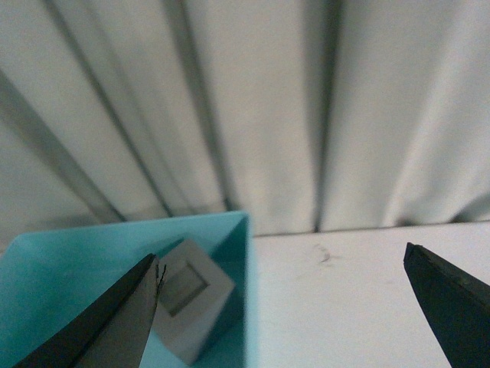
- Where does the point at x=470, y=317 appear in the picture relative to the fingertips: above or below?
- Below
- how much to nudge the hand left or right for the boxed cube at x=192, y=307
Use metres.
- Left by 0.064 m
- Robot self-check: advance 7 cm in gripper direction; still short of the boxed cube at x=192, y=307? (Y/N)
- Y
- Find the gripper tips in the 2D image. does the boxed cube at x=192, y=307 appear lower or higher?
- Lower
